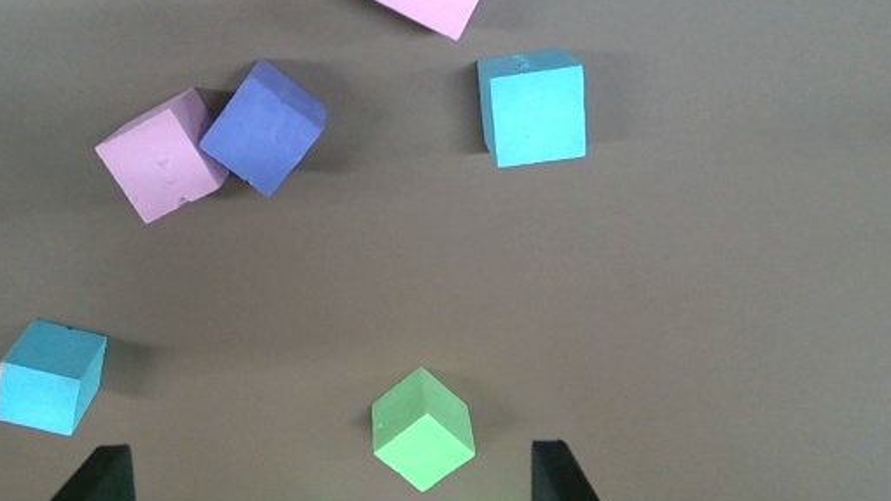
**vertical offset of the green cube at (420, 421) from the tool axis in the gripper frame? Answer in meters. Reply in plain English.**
The gripper should go 0.152 m down.

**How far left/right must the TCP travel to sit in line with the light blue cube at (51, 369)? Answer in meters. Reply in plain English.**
Approximately 0.239 m left.

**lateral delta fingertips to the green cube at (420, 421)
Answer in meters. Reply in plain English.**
Roughly 0.046 m right.

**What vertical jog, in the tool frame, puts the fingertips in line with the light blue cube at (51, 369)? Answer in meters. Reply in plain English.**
Go 0.108 m down.

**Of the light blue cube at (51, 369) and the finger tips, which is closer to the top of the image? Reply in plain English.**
The light blue cube at (51, 369) is nearer the top of the image than the finger tips.

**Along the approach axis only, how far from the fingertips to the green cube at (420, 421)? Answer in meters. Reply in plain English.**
The green cube at (420, 421) is 0.351 m ahead.

